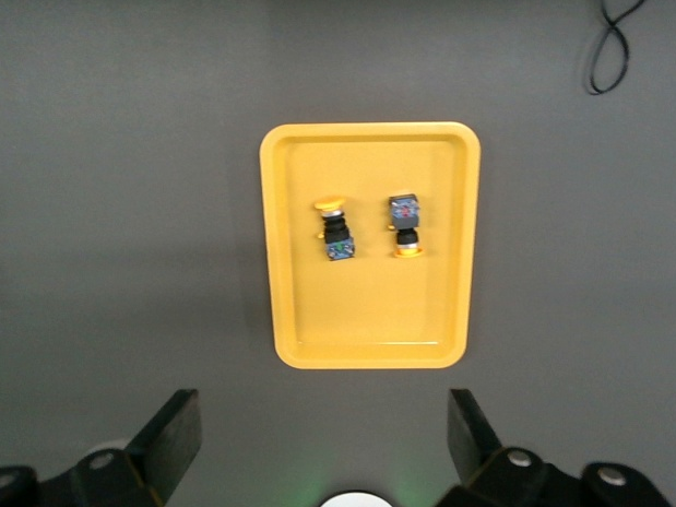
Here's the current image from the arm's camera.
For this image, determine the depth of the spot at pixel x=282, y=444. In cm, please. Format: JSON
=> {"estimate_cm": 67.9}
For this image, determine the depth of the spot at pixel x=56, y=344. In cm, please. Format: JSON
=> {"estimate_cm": 64.0}
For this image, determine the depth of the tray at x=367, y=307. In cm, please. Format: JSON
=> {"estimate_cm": 59.8}
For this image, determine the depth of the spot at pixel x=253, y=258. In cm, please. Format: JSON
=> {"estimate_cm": 58.5}
